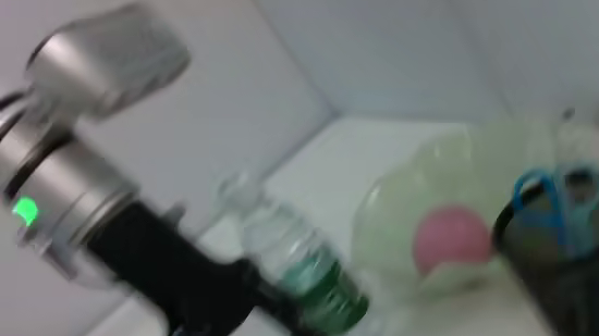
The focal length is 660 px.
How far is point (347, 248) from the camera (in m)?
0.686
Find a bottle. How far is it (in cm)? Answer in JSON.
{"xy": [314, 276], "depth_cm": 50.1}
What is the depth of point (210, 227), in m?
0.950
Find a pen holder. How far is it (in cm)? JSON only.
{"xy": [596, 281], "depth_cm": 35.0}
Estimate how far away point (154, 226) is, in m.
0.410
